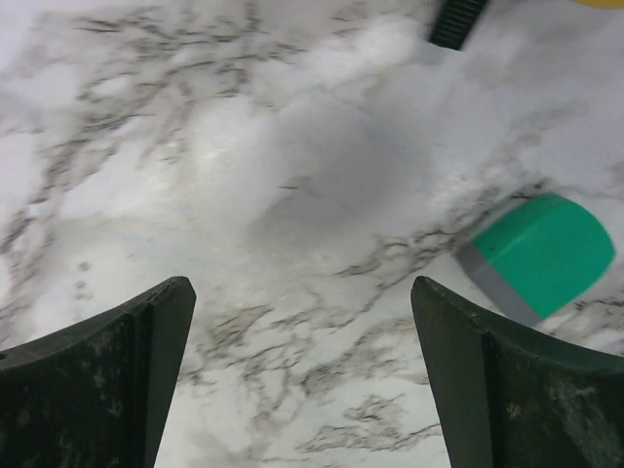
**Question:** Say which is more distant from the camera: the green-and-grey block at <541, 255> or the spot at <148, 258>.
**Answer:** The spot at <148, 258>

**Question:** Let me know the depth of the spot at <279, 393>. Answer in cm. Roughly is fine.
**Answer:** About 22 centimetres

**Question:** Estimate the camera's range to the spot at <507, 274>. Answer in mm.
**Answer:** About 160 millimetres

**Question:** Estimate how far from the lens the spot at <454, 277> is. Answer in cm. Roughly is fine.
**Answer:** About 19 centimetres

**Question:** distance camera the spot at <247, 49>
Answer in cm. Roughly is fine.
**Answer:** About 16 centimetres

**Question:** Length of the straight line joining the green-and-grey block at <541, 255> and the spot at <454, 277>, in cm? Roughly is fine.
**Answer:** About 4 centimetres

